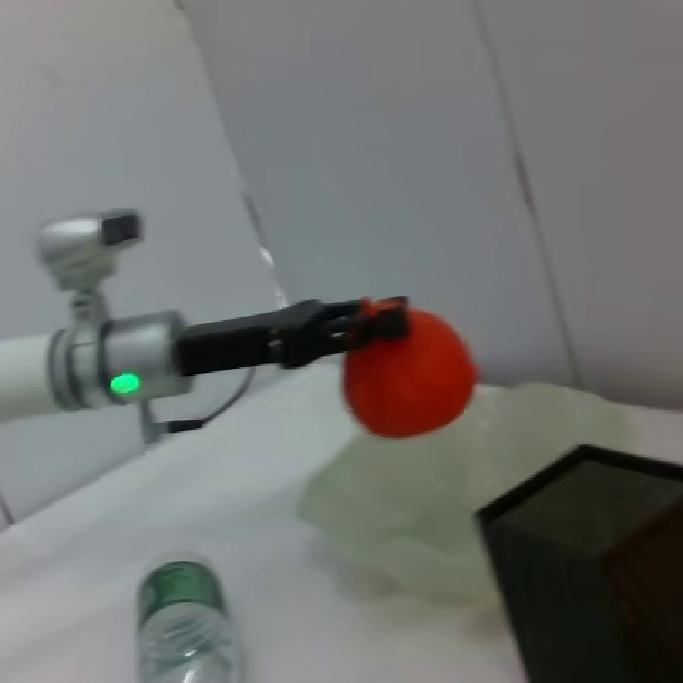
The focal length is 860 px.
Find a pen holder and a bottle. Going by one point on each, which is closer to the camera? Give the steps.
Pen holder: at (592, 557), depth ≈ 33.4 cm
Bottle: at (188, 642), depth ≈ 51.1 cm
Comparison: 33.4 < 51.1
Closer: pen holder
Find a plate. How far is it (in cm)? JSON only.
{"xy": [450, 485], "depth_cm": 63.5}
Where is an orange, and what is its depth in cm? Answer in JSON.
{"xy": [410, 376], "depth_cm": 50.3}
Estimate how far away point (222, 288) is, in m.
1.048
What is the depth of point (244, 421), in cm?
97.2
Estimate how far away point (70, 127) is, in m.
0.955
